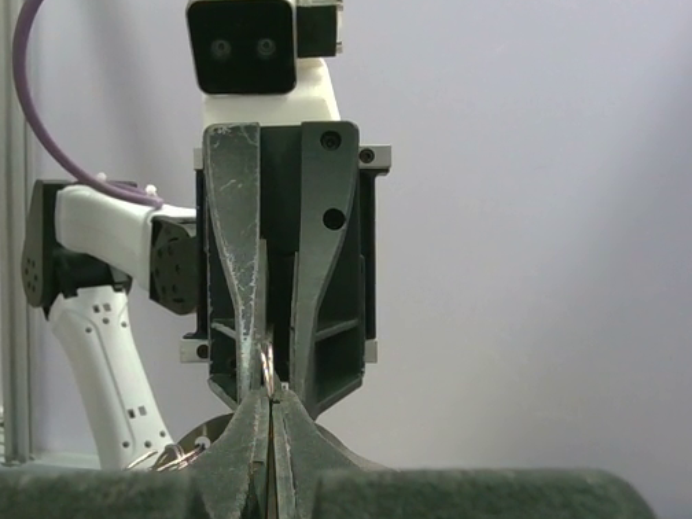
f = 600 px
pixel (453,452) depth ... 794mm.
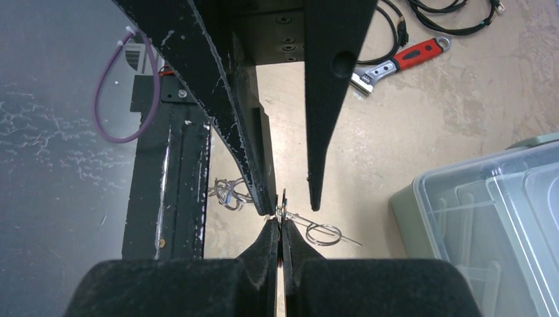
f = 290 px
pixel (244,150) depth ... 119mm.
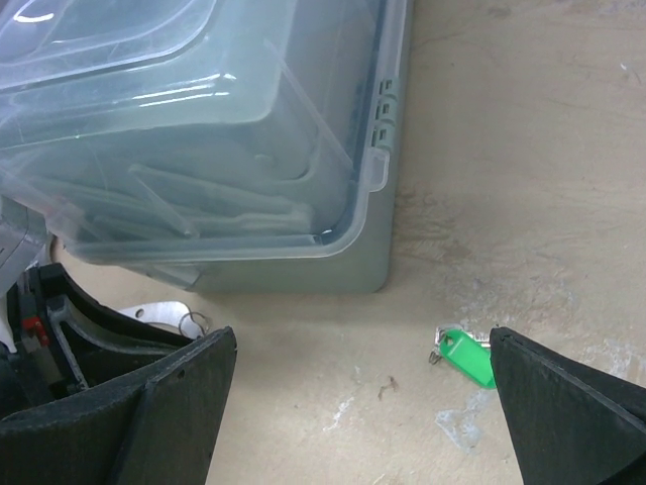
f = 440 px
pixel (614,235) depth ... 285mm.
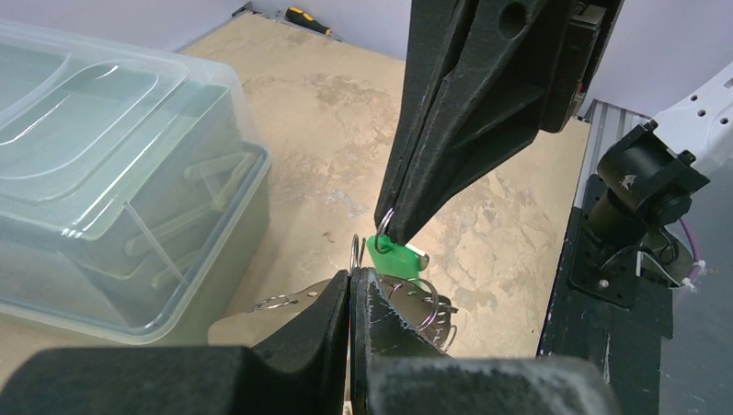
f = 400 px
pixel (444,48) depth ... 124mm.
